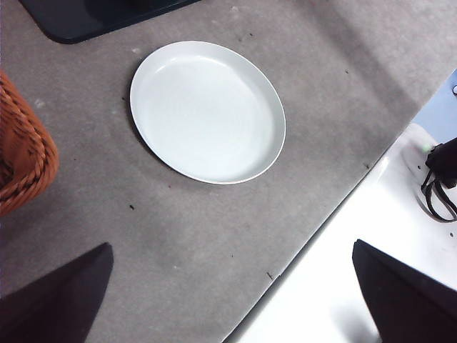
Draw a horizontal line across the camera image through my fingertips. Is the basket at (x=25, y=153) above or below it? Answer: The basket at (x=25, y=153) appears above the fingertips in the camera image.
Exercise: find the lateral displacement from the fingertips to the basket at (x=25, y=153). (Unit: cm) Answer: 16.4 centimeters to the left to line up with the basket at (x=25, y=153).
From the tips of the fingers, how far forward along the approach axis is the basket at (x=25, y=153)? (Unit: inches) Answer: 5.4 inches ahead.
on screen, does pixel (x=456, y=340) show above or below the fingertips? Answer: In the picture, pixel (x=456, y=340) is below the fingertips.
